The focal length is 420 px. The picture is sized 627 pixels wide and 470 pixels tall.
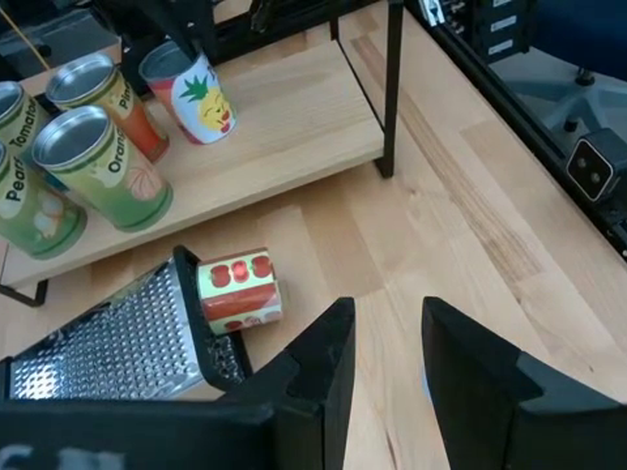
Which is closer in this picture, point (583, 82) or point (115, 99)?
point (115, 99)

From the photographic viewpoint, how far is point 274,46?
24.62 inches

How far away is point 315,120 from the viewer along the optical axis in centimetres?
44.6

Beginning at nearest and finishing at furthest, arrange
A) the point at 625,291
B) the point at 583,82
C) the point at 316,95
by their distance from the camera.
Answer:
the point at 625,291
the point at 316,95
the point at 583,82

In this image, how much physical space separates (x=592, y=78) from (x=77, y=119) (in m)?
1.50

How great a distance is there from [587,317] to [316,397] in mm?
331

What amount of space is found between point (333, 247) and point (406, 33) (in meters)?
0.35

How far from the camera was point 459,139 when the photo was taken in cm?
44.1

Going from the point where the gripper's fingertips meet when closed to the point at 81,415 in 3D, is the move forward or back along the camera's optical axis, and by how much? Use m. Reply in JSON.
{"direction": "back", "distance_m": 0.071}

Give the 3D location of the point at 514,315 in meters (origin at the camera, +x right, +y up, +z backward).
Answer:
(0.161, -0.064, -0.326)

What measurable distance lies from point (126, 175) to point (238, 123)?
14.5cm

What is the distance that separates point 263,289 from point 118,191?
0.16 meters

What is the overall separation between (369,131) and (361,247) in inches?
4.58

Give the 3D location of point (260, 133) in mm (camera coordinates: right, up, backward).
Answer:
(-55, 108, -457)

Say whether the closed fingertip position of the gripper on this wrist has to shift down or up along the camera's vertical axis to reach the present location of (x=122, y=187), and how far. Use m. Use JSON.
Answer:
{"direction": "up", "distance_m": 0.061}

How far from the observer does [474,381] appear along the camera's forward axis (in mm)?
68

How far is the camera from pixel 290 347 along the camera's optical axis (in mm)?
76

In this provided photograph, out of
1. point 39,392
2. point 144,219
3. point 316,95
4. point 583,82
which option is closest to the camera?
point 39,392

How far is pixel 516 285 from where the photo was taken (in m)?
0.34

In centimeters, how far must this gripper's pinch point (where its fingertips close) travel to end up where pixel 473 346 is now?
3.5

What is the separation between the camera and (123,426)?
37 millimetres

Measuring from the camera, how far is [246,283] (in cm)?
33.5

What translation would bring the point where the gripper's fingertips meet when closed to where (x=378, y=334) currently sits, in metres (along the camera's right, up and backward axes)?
(0.035, -0.063, -0.240)

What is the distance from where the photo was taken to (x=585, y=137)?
33.1cm

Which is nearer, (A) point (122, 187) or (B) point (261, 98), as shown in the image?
(A) point (122, 187)

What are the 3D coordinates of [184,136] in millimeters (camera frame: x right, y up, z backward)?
(-143, 111, -488)

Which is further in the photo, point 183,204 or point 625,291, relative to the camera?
point 183,204
